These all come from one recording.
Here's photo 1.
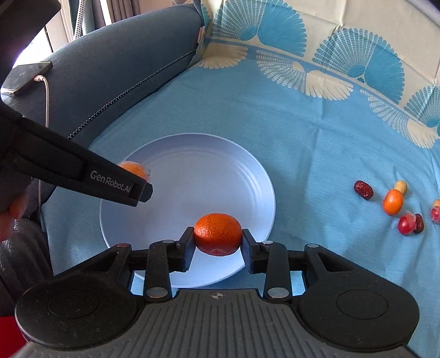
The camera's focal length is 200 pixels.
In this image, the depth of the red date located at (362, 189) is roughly 227 mm.
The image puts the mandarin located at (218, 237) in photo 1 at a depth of 120 mm.
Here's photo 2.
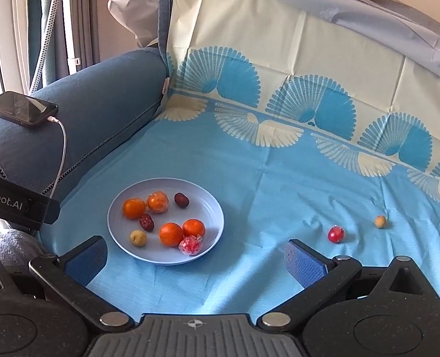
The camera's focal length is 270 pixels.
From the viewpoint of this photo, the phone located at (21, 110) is 383 mm away.
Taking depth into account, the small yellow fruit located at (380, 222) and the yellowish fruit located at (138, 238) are 469 mm apart.
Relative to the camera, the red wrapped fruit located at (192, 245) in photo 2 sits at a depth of 391 mm.
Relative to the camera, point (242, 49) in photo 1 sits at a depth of 458 mm.
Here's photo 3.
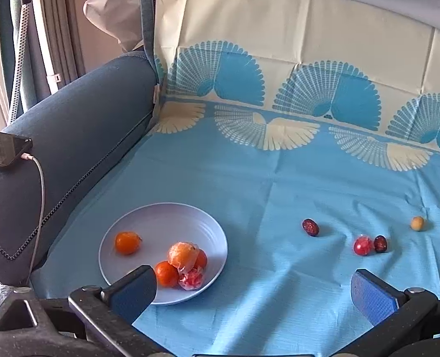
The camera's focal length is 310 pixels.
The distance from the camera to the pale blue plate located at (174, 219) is 504 mm.
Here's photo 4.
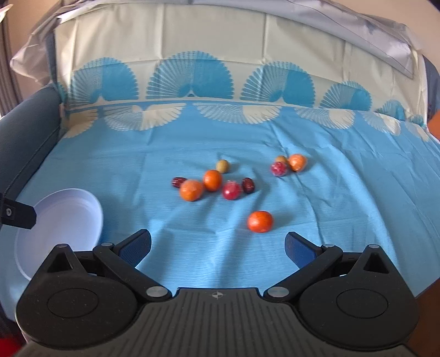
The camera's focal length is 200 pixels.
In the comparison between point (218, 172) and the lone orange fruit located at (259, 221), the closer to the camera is the lone orange fruit located at (259, 221).
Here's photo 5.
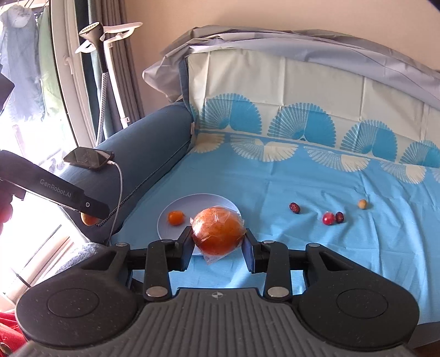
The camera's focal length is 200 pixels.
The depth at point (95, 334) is 34 mm.
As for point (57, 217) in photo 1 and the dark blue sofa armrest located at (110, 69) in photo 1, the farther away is the dark blue sofa armrest located at (110, 69) in photo 1.
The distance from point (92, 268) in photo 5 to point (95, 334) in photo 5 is 41 mm.
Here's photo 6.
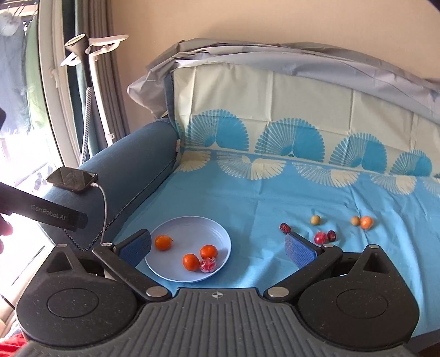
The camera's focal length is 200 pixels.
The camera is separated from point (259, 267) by 381 mm.
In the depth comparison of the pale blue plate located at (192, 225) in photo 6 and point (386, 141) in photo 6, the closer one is the pale blue plate located at (192, 225) in photo 6.
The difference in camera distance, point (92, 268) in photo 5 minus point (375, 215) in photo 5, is -354 mm.
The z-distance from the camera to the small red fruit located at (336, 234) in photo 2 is 453 mm.
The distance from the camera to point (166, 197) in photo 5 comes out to 546 mm.
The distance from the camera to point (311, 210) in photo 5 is 477 mm.
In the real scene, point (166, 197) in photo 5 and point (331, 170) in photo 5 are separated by 517 mm, point to point.
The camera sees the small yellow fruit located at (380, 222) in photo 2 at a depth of 495 mm.
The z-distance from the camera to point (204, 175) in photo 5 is 637 mm.
